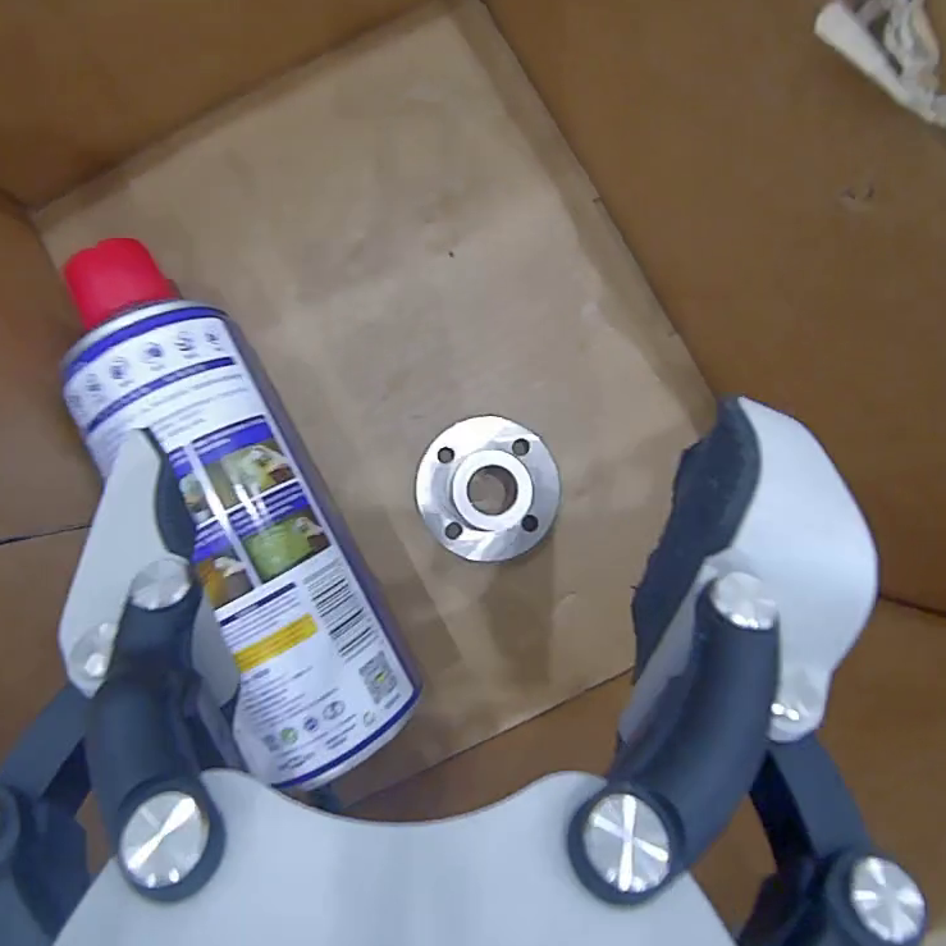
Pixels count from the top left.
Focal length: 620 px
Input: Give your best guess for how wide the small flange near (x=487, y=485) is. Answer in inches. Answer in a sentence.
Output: The estimated width of the small flange near (x=487, y=485) is 2.3 in.
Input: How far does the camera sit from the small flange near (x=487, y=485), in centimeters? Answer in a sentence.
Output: The distance between the lens and the small flange near (x=487, y=485) is 24.6 cm.
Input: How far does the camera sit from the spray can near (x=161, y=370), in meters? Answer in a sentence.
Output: From where the picture was taken, the spray can near (x=161, y=370) is about 0.190 m away.
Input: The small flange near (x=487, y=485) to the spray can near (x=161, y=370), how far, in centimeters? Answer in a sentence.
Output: The straight-line distance between the small flange near (x=487, y=485) and the spray can near (x=161, y=370) is 12.7 cm.
